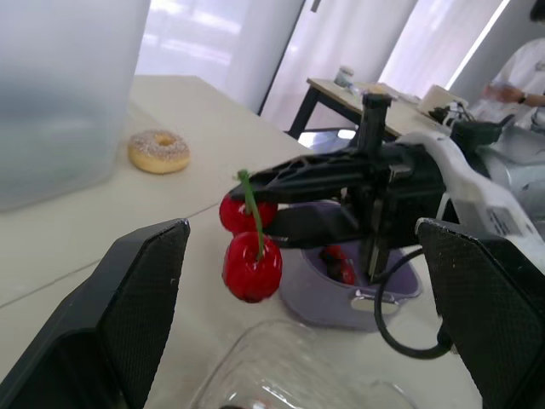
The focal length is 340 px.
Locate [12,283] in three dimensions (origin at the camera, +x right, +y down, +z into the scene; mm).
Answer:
(-213, 65, 270)

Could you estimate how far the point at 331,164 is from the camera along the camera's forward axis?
16.4 centimetres

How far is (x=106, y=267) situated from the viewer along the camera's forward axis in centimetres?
6.6

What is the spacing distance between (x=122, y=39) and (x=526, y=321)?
357 mm

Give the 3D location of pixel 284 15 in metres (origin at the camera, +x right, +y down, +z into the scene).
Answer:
(0.040, -0.674, 1.198)

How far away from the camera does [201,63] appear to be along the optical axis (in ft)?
3.25

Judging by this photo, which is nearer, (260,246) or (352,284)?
(260,246)

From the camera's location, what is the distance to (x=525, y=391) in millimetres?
61

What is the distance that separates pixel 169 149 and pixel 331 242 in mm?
345

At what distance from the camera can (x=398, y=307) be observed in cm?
32.2

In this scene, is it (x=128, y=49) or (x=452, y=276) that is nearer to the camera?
(x=452, y=276)

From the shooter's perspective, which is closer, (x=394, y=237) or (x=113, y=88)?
(x=394, y=237)

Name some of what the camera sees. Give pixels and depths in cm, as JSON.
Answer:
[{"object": "free cherry", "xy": [253, 268], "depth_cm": 13.6}]

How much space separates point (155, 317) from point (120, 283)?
1.7 centimetres

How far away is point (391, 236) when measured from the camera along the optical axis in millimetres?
170

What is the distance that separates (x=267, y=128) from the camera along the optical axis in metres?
0.76

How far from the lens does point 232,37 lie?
103.5 centimetres

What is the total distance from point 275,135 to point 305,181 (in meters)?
0.61
